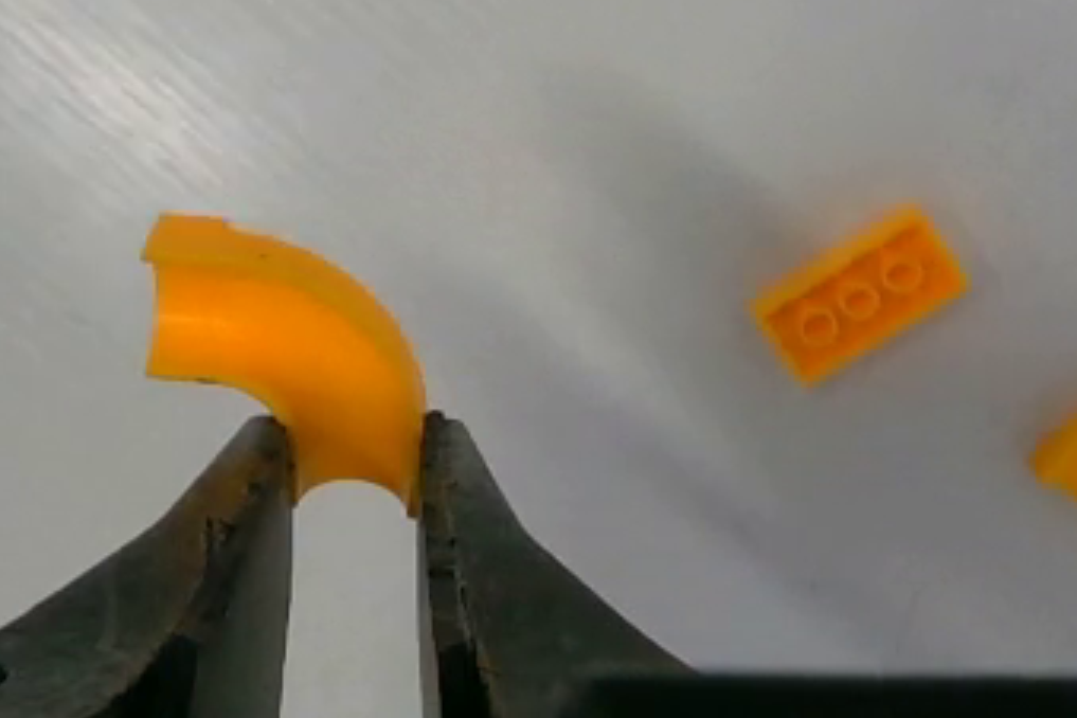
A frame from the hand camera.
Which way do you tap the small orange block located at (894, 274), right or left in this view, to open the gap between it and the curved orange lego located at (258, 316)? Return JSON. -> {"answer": "right"}
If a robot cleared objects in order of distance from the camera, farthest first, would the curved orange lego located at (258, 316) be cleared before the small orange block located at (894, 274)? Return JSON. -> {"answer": "no"}
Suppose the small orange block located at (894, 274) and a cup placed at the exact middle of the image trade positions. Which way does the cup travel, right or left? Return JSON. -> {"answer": "right"}
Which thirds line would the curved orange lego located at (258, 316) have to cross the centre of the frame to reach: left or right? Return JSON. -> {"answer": "right"}
